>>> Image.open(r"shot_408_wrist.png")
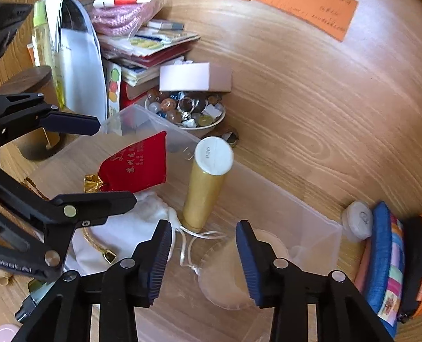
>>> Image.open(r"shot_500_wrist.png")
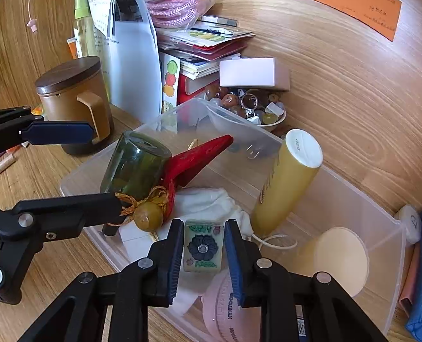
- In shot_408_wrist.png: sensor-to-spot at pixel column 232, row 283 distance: 0.12 m.
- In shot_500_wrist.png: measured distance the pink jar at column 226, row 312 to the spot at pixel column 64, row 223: 0.09 m.
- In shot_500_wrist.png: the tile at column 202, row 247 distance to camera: 0.12 m.
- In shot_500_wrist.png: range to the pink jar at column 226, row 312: 0.09 m.
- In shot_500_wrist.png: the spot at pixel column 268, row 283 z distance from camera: 0.07 m.
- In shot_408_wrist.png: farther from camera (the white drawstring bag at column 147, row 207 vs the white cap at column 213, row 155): The white drawstring bag.
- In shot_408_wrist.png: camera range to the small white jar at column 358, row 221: 0.24 m.
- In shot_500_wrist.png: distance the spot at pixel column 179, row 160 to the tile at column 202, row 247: 0.07 m.
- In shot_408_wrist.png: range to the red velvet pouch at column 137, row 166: 0.16 m.
